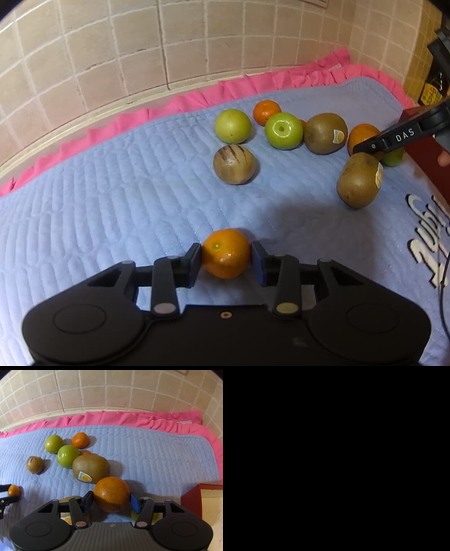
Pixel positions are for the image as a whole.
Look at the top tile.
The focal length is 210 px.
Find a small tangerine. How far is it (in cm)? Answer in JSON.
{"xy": [226, 258], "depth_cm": 13.8}
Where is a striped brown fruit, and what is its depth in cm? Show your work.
Pixel: (234, 164)
Edges: (218, 150), (250, 179)
Apparent size = sqrt((250 - 218)^2 + (179 - 150)^2) = 43 px
Actual size ≈ 4.3 cm
Distance from the camera = focal length * actual size / apparent size = 210 * 4.3 / 43 = 21.0 cm
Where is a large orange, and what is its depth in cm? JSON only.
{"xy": [363, 133], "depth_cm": 22.2}
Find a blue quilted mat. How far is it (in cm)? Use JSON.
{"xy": [112, 197], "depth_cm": 20.0}
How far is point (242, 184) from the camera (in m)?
0.22
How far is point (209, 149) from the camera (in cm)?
24.9
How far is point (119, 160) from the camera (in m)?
0.23
